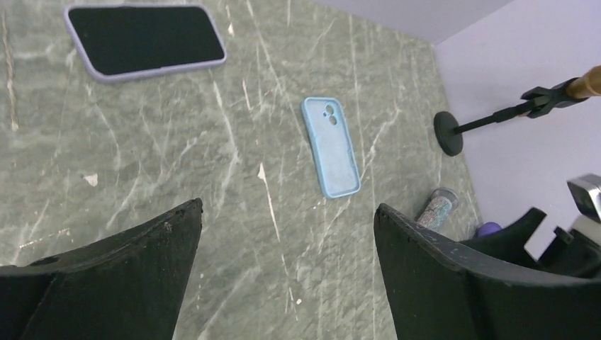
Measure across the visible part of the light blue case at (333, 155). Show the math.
Real size: about 15.6 cm
Opposite edges: (319, 97), (343, 195)
Size in the image = sqrt((343 - 319)^2 + (195 - 97)^2) = 101 px
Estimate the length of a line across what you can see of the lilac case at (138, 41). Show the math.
Real size: about 15.2 cm
Opposite edges: (75, 44), (222, 39)
Size in the image = sqrt((222 - 75)^2 + (44 - 39)^2) = 147 px
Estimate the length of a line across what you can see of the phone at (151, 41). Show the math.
Real size: about 15.2 cm
Opposite edges: (75, 44), (221, 39)
Size in the image = sqrt((221 - 75)^2 + (44 - 39)^2) = 146 px
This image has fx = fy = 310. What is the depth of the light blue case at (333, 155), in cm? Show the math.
Depth = focal length * real size / size in the image = 310 * 15.6 / 101 = 47.9 cm
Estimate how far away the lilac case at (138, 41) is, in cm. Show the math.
Depth = focal length * real size / size in the image = 310 * 15.2 / 147 = 32.1 cm
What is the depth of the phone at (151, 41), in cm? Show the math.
Depth = focal length * real size / size in the image = 310 * 15.2 / 146 = 32.3 cm
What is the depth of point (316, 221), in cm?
41.8
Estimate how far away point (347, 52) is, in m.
0.554
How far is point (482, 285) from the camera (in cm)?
6.0
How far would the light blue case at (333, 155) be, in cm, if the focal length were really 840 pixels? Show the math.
Depth = focal length * real size / size in the image = 840 * 15.6 / 101 = 129.7 cm
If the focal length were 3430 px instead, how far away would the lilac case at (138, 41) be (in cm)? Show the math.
Depth = focal length * real size / size in the image = 3430 * 15.2 / 147 = 354.7 cm
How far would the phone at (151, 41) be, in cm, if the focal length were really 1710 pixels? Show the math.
Depth = focal length * real size / size in the image = 1710 * 15.2 / 146 = 178.0 cm
